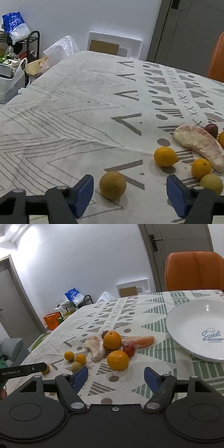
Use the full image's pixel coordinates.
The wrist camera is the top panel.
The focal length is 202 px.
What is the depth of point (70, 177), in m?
0.190
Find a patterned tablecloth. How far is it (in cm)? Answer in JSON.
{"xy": [68, 123], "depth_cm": 25.3}
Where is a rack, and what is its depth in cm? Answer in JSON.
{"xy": [38, 44], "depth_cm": 157.9}
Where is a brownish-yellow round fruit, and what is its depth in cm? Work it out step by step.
Location: (112, 185)
Opposite edges: (100, 179), (124, 192)
Size in pixels = √((124 - 100)² + (192 - 179)²) = 27 px
Real size ≈ 2.5 cm
Depth = focal length × real size / size in pixels = 202 × 2.5 / 27 = 18.7 cm
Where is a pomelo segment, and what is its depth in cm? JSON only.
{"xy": [200, 146], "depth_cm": 26.3}
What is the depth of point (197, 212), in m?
0.075
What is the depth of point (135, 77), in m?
0.418
